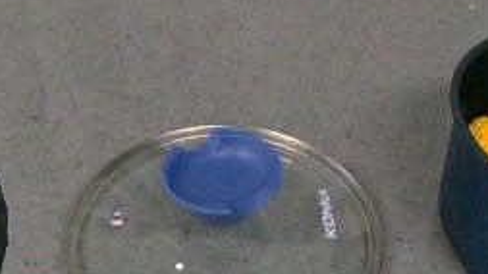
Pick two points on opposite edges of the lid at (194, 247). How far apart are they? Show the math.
Actual size: about 16.6 cm
Edges: (67, 237), (379, 263)
Size in the image = sqrt((379 - 67)^2 + (263 - 237)^2) = 313 px
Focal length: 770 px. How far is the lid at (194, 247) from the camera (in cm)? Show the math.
Distance = focal length * actual size / size in the image = 770 * 16.6 / 313 = 40.8 cm
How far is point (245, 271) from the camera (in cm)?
39.8
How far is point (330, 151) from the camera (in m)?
0.481
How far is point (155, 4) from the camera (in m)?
0.640
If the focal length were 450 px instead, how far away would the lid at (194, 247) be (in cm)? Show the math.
Distance = focal length * actual size / size in the image = 450 * 16.6 / 313 = 23.9 cm
